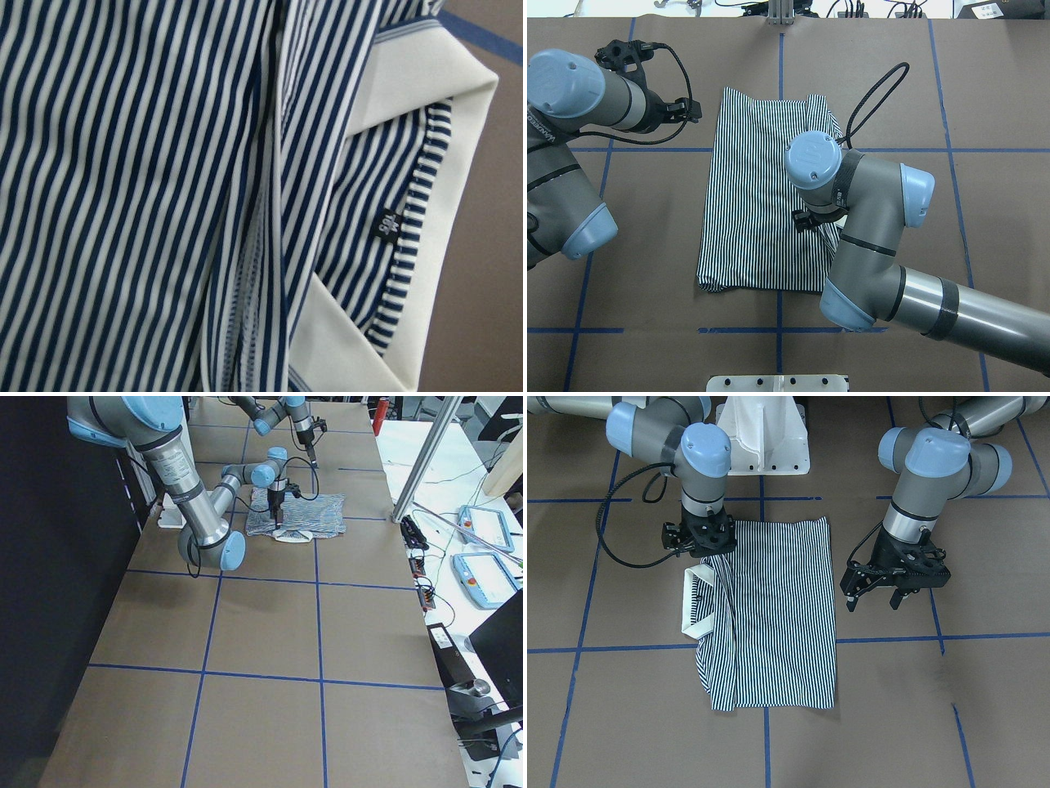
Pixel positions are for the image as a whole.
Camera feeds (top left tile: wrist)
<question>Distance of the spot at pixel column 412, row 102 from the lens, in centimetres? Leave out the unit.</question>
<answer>17.5</answer>
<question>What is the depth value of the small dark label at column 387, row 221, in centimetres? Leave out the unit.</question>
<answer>17.8</answer>
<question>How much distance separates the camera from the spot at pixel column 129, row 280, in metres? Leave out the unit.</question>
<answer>0.158</answer>
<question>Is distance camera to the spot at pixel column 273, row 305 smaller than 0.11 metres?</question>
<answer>no</answer>
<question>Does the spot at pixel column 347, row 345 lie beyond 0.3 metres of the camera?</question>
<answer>no</answer>
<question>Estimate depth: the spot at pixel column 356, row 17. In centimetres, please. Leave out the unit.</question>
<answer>16.6</answer>
